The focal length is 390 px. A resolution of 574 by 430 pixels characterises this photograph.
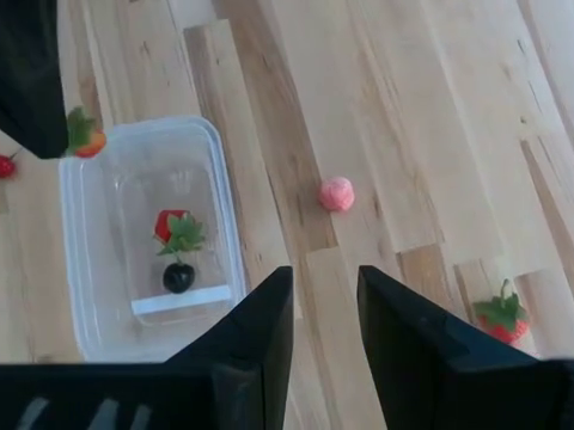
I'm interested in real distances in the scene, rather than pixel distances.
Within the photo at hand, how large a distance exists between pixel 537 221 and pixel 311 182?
19.8 centimetres

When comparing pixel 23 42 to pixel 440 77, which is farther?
pixel 440 77

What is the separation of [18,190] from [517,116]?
1.476ft

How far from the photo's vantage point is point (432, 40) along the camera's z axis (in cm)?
35.9

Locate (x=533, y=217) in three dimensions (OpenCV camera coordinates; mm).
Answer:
(213, 3, 330)

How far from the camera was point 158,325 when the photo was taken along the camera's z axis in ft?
1.061

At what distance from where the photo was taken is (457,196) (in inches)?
13.20

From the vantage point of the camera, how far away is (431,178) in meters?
0.338

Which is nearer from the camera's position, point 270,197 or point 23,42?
point 23,42

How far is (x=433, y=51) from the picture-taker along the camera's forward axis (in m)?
0.357

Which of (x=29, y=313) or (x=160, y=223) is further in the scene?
(x=29, y=313)

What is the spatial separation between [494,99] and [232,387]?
15.06 inches

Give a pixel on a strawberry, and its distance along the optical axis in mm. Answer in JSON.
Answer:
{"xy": [176, 227], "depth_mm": 301}

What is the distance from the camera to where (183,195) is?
1.116 ft

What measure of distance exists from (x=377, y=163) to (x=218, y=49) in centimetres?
18.1

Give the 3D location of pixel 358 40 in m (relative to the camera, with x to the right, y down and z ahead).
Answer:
(0.066, -0.163, 0.361)

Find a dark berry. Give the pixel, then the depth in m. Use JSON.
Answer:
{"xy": [179, 277], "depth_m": 0.309}

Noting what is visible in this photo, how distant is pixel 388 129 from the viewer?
1.137 ft

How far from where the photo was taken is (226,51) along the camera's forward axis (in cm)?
36.2
